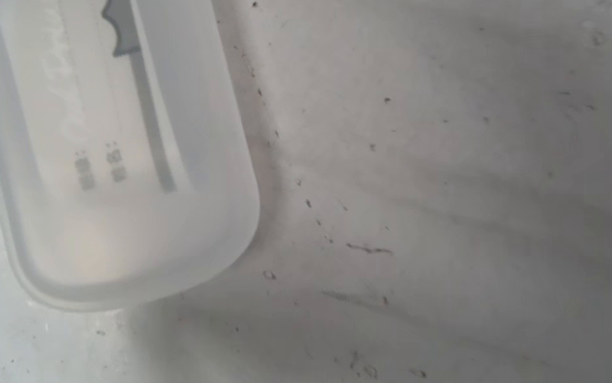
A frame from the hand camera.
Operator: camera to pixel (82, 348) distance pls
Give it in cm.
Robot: Estimated at 12.9 cm.
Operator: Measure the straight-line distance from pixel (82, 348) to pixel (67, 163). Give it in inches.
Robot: Somewhere around 2.1 in.
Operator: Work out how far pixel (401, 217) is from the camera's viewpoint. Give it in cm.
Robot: Close to 13.6 cm.
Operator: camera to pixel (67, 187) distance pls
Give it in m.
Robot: Roughly 0.127 m from the viewpoint.
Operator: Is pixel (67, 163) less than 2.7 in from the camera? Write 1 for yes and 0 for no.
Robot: 0
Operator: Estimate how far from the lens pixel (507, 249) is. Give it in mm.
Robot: Estimated at 139 mm.
